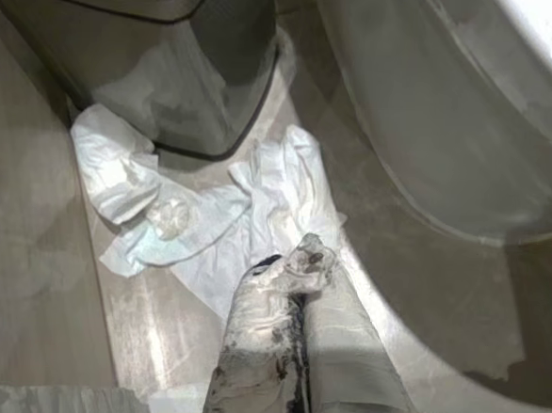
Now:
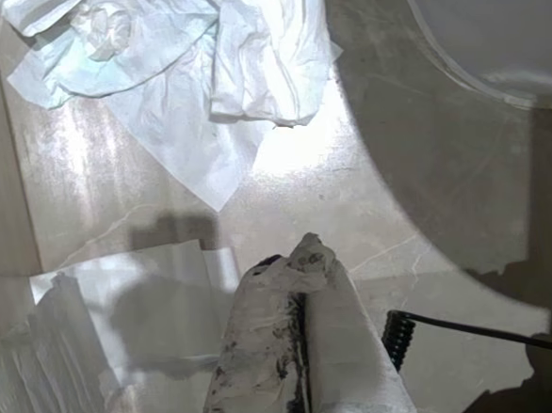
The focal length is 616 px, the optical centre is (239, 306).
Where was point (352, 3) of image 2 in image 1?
[352, 185]
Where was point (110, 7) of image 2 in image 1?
[174, 201]
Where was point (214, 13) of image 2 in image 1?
[248, 199]
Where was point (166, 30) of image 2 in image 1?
[214, 213]
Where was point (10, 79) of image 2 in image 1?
[101, 258]
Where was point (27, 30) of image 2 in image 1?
[116, 220]
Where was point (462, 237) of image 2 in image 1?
[465, 350]
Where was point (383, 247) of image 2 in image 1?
[400, 364]
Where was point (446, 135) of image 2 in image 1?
[439, 272]
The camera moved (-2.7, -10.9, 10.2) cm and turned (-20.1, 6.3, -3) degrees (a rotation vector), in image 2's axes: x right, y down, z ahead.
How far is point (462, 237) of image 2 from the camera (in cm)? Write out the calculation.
Same point in image 1: (465, 350)
Lens distortion: small
Without the rotation = (465, 350) rotated by (20.1, -6.3, 3) degrees = (400, 142)
Disparity in y = 142 − 237 = -95 px
Pixels from centre = 142 − 306 = -164 px
Depth = (focal length × move down − pixels from centre × move ahead) ÷ disparity = (616 × (-10.9) − (-164) × 10.2) ÷ (-95) = (-6714.4 − (-1672.8)) ÷ (-95) = -5041.6 ÷ (-95) = 53.1 cm
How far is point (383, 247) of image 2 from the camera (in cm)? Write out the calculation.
Same point in image 1: (400, 364)
Lens distortion: small
Without the rotation = (400, 364) rotated by (20.1, -6.3, 3) degrees = (335, 152)
Disparity in y = 152 − 247 = -95 px
Pixels from centre = 152 − 306 = -154 px
Depth = (focal length × move down − pixels from centre × move ahead) ÷ disparity = (616 × (-10.9) − (-154) × 10.2) ÷ (-95) = (-6714.4 − (-1570.8)) ÷ (-95) = -5143.6 ÷ (-95) = 54.1 cm
